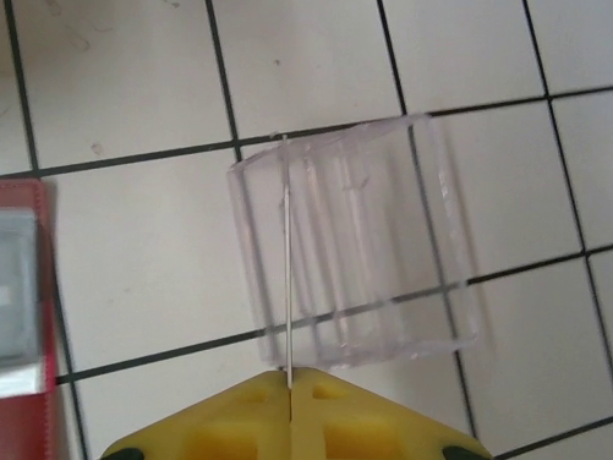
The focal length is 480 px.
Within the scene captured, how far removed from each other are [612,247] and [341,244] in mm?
181

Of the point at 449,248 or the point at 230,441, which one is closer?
the point at 230,441

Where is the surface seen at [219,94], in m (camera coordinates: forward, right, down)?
(0.253, -0.046, -0.072)

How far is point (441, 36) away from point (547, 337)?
190 millimetres

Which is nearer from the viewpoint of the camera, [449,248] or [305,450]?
[305,450]

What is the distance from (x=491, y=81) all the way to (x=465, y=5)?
0.050 m

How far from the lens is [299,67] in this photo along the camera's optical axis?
10.49 inches

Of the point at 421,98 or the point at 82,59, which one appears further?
the point at 421,98

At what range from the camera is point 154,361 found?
0.771 ft

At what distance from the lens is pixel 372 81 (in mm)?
277

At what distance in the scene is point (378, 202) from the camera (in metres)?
0.272

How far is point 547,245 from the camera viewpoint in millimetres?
299

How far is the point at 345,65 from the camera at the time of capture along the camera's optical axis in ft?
0.898

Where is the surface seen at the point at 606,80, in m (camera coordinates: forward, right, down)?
(0.321, 0.195, -0.098)

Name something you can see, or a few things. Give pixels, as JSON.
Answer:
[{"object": "thin card", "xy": [288, 263]}, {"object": "clear ribbed box", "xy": [377, 237]}]

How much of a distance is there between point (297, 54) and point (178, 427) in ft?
0.772

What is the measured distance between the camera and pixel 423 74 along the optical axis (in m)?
0.287

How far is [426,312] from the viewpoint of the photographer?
27.5cm
